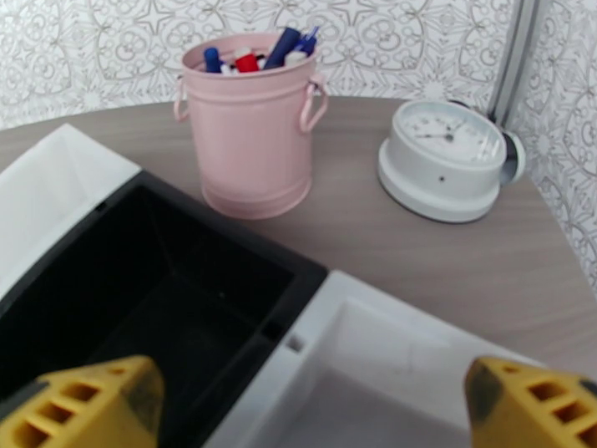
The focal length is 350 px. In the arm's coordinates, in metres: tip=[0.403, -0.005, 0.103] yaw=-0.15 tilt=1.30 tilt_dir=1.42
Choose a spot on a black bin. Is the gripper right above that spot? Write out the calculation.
Black bin: at (145, 287)
Where the gripper would land: (319, 436)
Error right in the image ≈ -0.111 m
Error up in the image ≈ 0.081 m
Image right, in the arm's axes = (cos(yaw), sin(yaw)) = (cos(-0.15), sin(-0.15)) = (0.989, -0.149)
Image up, in the arm's axes = (-sin(yaw), cos(yaw)) = (0.149, 0.989)
Move = error right * image right + error up * image up = -0.111 * (0.989, -0.149) + 0.081 * (0.149, 0.989) = (-0.098, 0.097) m
New position = tip + move = (0.403, -0.005) + (-0.098, 0.097) = (0.305, 0.092) m
Distance to move = sqrt((-0.098)^2 + 0.097^2) = 0.138 m
Lined up (within 0.02 m)? 0.138 >= 0.02, so no
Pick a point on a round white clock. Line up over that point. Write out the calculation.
Round white clock: at (447, 159)
Where the gripper would land: (319, 436)
Error right in the image ≈ 0.094 m
Error up in the image ≈ 0.171 m
Image right, in the arm's axes = (cos(yaw), sin(yaw)) = (cos(-0.15), sin(-0.15)) = (0.989, -0.149)
Image up, in the arm's axes = (-sin(yaw), cos(yaw)) = (0.149, 0.989)
Move = error right * image right + error up * image up = 0.094 * (0.989, -0.149) + 0.171 * (0.149, 0.989) = (0.118, 0.155) m
New position = tip + move = (0.403, -0.005) + (0.118, 0.155) = (0.521, 0.150) m
Distance to move = sqrt(0.118^2 + 0.155^2) = 0.195 m
Lined up to begin with (within 0.02 m)? 0.195 >= 0.02, so no
